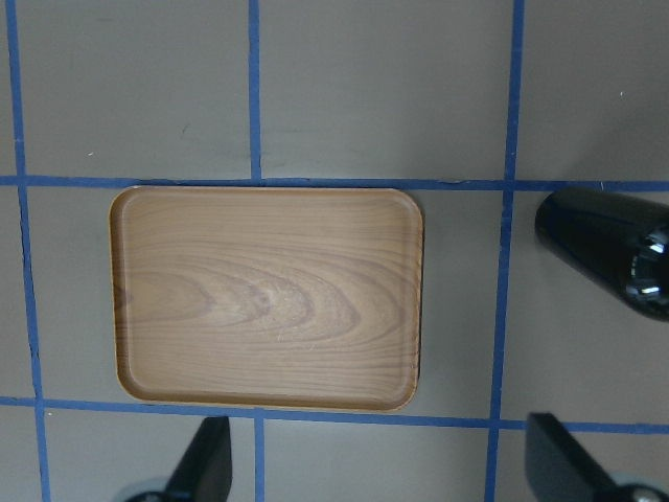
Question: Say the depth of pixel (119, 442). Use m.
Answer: Estimated at 0.526 m.

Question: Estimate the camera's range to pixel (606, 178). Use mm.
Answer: Depth: 453 mm.

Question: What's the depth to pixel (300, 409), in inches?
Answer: I'd estimate 19.8 in.

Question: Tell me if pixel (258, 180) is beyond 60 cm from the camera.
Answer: No

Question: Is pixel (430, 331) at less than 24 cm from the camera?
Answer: No

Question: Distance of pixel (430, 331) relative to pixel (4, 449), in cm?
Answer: Close to 49.0 cm.

